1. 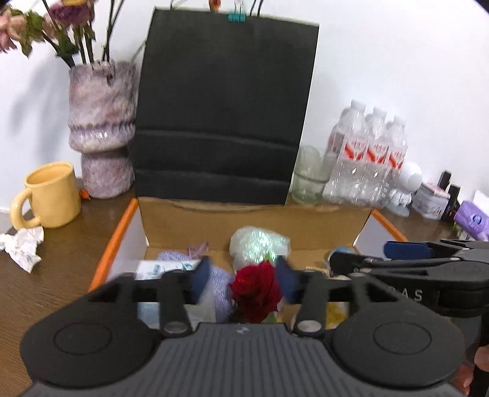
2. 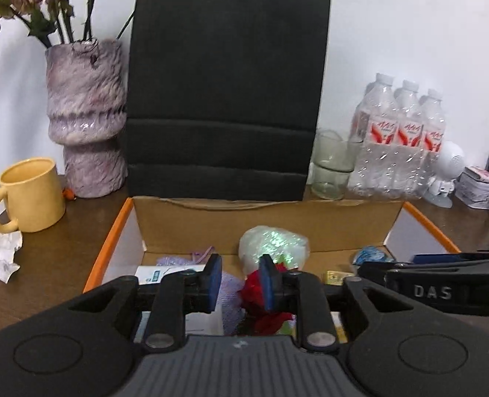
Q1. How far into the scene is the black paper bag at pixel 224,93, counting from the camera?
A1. Approx. 33.1 cm.

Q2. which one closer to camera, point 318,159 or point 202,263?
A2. Point 202,263.

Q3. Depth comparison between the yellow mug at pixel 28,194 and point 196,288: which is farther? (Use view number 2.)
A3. The yellow mug at pixel 28,194.

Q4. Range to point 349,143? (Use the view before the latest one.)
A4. Approx. 41.0 cm.

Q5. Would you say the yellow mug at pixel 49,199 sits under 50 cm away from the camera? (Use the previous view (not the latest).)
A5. Yes.

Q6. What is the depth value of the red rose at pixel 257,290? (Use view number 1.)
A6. Approx. 18.5 cm.

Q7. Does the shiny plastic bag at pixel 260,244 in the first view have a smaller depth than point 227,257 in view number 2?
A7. Yes.

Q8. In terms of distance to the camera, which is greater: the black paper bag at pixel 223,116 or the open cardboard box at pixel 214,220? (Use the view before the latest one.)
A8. The black paper bag.

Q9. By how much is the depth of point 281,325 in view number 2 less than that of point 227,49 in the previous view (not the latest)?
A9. 7.7 cm.

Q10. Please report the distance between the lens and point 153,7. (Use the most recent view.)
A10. Approx. 27.1 cm.

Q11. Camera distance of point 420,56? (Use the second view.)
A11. Approx. 40.4 cm.

